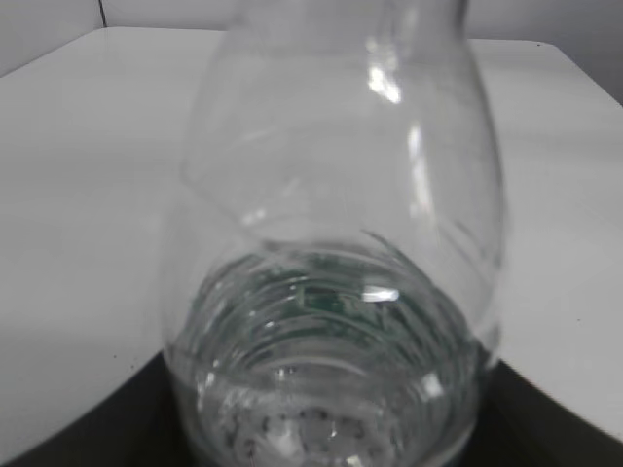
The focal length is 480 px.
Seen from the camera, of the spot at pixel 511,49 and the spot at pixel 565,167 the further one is the spot at pixel 511,49.
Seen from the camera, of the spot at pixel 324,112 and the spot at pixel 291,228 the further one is the spot at pixel 324,112.
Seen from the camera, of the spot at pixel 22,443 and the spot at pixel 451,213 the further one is the spot at pixel 451,213.
